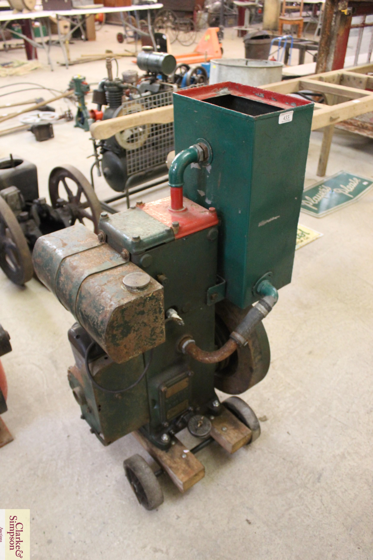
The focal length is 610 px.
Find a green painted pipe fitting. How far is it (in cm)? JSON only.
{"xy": [182, 165], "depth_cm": 186.3}
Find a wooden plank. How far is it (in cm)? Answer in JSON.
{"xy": [131, 122], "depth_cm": 293.6}
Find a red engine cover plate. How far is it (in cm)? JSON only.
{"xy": [183, 216], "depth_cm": 190.8}
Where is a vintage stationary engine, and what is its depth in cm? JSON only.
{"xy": [187, 284], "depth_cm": 195.0}
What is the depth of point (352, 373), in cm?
266.9
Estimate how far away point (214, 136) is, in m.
1.84
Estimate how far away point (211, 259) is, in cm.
195.8
